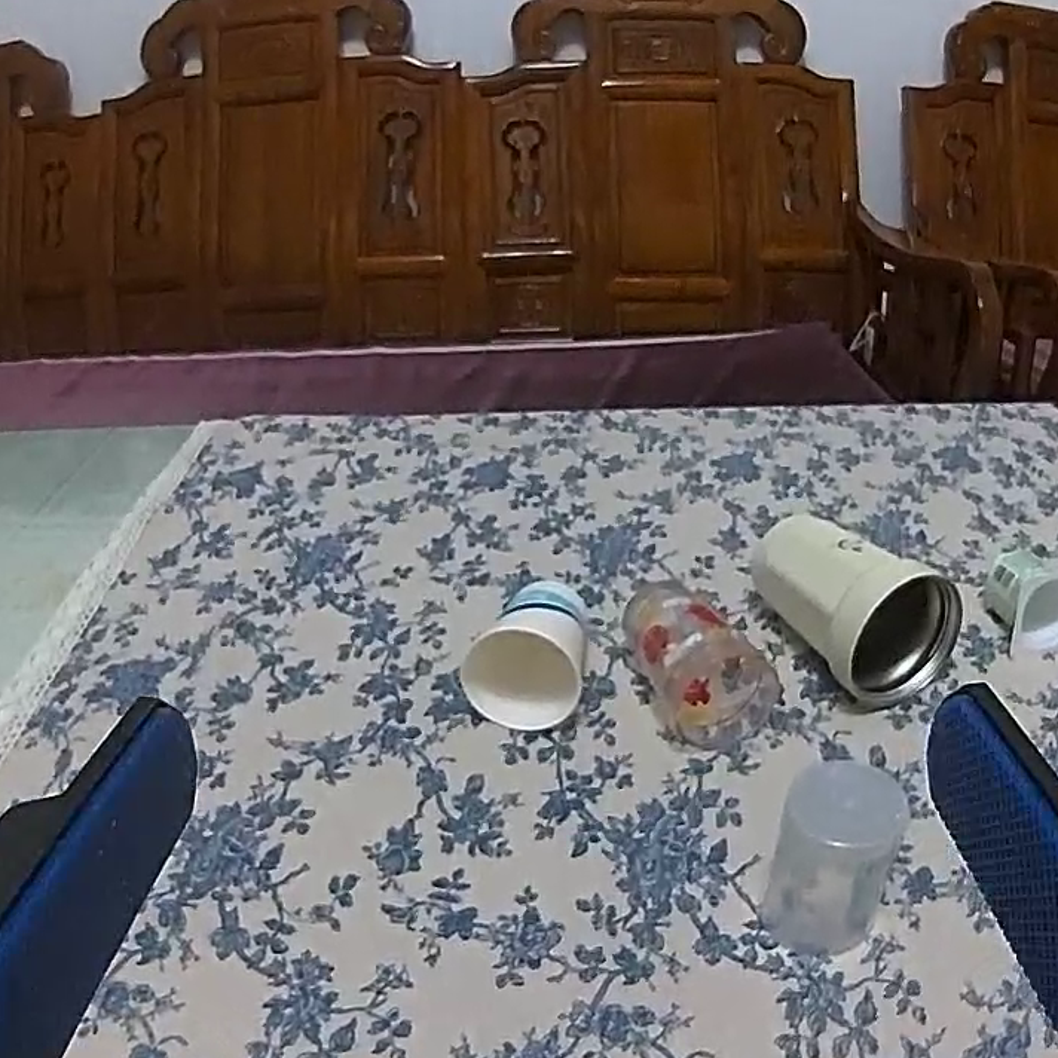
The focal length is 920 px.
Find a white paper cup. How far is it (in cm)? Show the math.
Position in the image: (520, 676)
Endpoints: (483, 632), (583, 678)
Span in the image = sqrt((583 - 483)^2 + (678 - 632)^2) = 110 px
Actual span: about 6.3 cm
Distance = focal length * actual span / span in the image = 920 * 6.3 / 110 = 52.7 cm
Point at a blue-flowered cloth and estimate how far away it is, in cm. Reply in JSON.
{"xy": [446, 1026], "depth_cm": 34.1}
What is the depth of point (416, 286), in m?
1.586
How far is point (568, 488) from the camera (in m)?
0.821
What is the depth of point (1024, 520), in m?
0.740
